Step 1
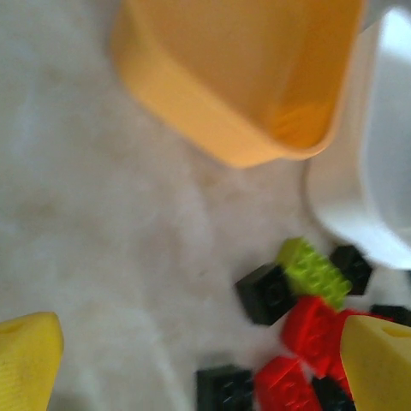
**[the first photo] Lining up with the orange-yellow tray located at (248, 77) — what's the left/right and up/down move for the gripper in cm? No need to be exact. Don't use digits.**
Four centimetres right / five centimetres up

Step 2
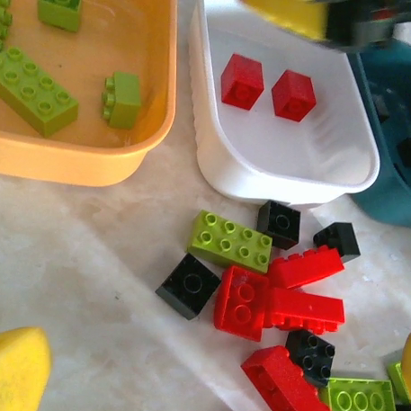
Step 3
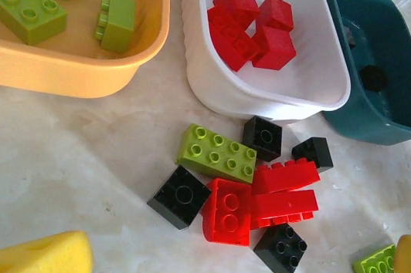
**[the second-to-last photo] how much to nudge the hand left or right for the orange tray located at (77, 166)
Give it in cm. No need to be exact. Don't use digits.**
Nine centimetres left

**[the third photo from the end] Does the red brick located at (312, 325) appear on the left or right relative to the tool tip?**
Right

